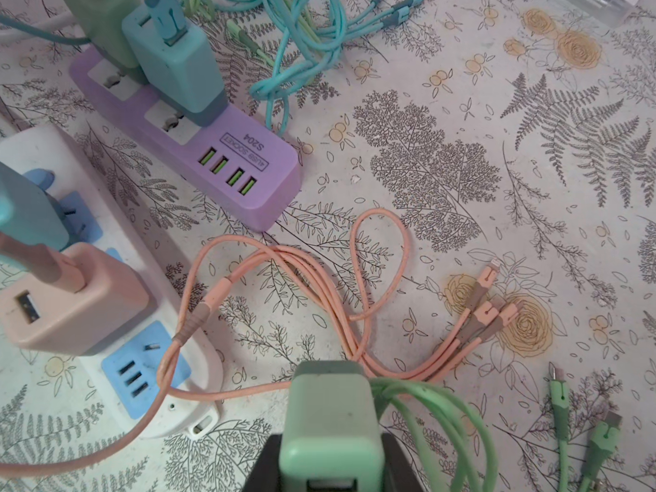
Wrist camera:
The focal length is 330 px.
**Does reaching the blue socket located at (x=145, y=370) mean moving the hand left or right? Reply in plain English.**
With respect to the fingers, the blue socket located at (x=145, y=370) is located on the left.

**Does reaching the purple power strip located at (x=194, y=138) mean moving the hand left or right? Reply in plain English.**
With respect to the fingers, the purple power strip located at (x=194, y=138) is located on the left.

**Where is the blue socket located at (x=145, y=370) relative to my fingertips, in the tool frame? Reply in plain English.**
The TCP reaches the blue socket located at (x=145, y=370) after a tool-frame translation of 94 mm left, 30 mm down and 66 mm forward.

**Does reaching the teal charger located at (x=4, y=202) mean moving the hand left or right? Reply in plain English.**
With respect to the fingers, the teal charger located at (x=4, y=202) is located on the left.

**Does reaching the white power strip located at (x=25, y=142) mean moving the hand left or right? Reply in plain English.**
With respect to the fingers, the white power strip located at (x=25, y=142) is located on the left.

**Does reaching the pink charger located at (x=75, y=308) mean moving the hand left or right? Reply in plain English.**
With respect to the fingers, the pink charger located at (x=75, y=308) is located on the left.

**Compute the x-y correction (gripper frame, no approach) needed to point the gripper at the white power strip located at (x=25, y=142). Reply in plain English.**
The sideways and vertical offset from the gripper's axis to the white power strip located at (x=25, y=142) is 181 mm left and 64 mm up.

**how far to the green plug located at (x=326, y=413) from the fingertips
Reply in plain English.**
Straight-line range from the fingertips to the green plug located at (x=326, y=413): 16 mm.

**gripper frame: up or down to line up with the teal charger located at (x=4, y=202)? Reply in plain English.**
For pointing at the teal charger located at (x=4, y=202), the required vertical shift in the end effector's frame is up.

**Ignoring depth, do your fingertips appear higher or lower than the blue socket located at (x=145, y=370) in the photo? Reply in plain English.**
In the photo, the fingertips appear lower than the blue socket located at (x=145, y=370).

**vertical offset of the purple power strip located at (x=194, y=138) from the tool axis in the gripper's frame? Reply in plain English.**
The up/down offset of the purple power strip located at (x=194, y=138) from the tool axis, in the tool frame, is 65 mm up.

